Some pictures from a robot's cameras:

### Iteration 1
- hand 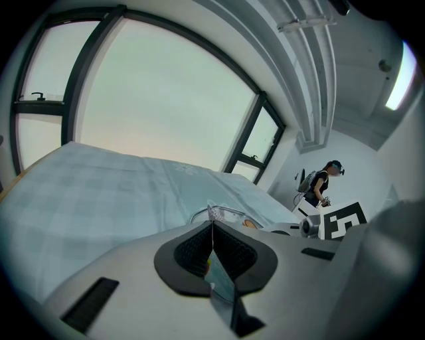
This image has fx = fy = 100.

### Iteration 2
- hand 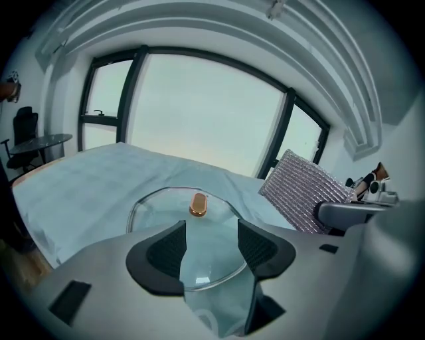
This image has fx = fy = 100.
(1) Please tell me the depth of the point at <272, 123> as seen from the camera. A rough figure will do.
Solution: I'd estimate 0.98 m.
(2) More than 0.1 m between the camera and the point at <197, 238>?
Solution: Yes
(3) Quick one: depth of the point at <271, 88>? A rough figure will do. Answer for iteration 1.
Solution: It's about 0.84 m away.
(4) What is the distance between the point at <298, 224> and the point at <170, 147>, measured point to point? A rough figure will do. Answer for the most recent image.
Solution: I get 1.13 m.
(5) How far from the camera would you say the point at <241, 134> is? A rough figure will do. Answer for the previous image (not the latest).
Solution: 1.19 m or so.
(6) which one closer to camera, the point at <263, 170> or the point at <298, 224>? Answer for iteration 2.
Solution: The point at <298, 224> is nearer.
